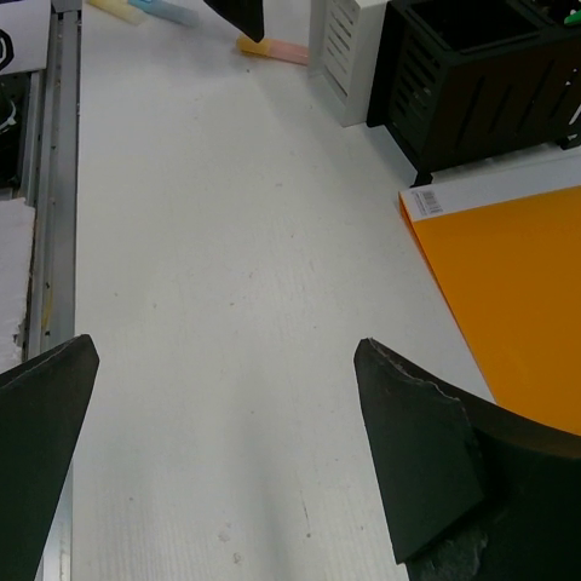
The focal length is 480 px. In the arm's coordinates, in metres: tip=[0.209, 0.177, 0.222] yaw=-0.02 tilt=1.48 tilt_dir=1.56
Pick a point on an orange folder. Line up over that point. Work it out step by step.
Orange folder: at (547, 279)
Where the gripper would land: (244, 493)
Offset right in the image ~ 0.251 m
Offset up in the image ~ 0.165 m
Image right, in the arm's axes = (cos(yaw), sin(yaw)) = (cos(-0.02), sin(-0.02)) = (1.000, -0.020)
Image up, in the arm's axes = (-sin(yaw), cos(yaw)) = (0.020, 1.000)
Move = offset right * image right + offset up * image up = 0.251 * (1.000, -0.020) + 0.165 * (0.020, 1.000) = (0.254, 0.160) m
New position = tip + move = (0.209, 0.177) + (0.254, 0.160) = (0.463, 0.337) m
Distance to move = sqrt(0.254**2 + 0.160**2) = 0.300 m
Lined up already (within 0.02 m)? 0.300 >= 0.02, so no
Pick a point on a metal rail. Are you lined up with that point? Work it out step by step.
Metal rail: at (57, 182)
Where the gripper would land: (244, 493)
Offset right in the image ~ -0.202 m
Offset up in the image ~ 0.310 m
Image right, in the arm's axes = (cos(yaw), sin(yaw)) = (cos(-0.02), sin(-0.02)) = (1.000, -0.020)
Image up, in the arm's axes = (-sin(yaw), cos(yaw)) = (0.020, 1.000)
Move = offset right * image right + offset up * image up = -0.202 * (1.000, -0.020) + 0.310 * (0.020, 1.000) = (-0.196, 0.314) m
New position = tip + move = (0.209, 0.177) + (-0.196, 0.314) = (0.013, 0.491) m
Distance to move = sqrt((-0.196)**2 + 0.314**2) = 0.370 m
Lined up (within 0.02 m)? 0.370 >= 0.02, so no
